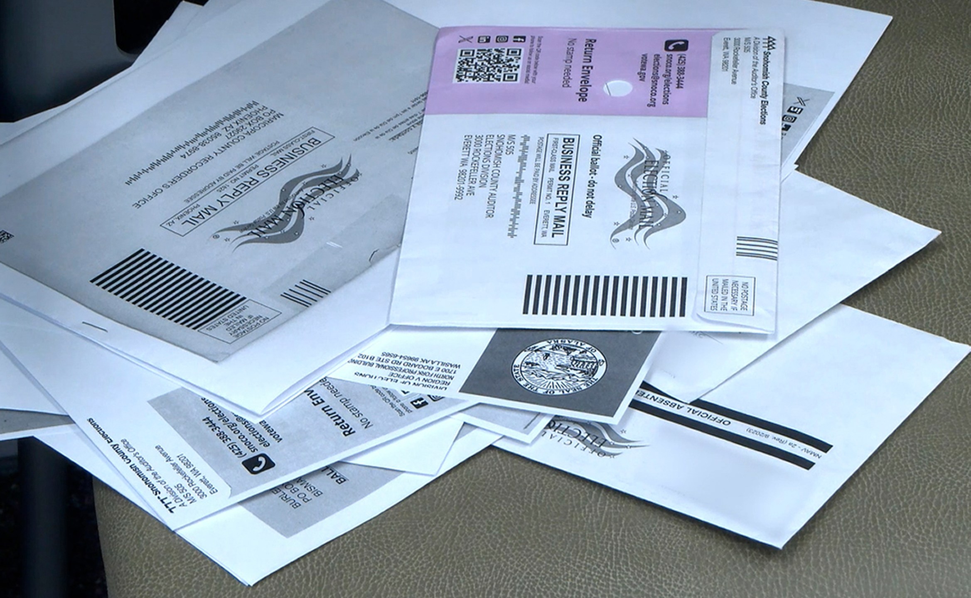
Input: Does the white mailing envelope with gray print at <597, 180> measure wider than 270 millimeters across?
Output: no
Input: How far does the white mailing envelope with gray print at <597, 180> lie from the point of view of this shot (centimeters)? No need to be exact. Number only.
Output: 69
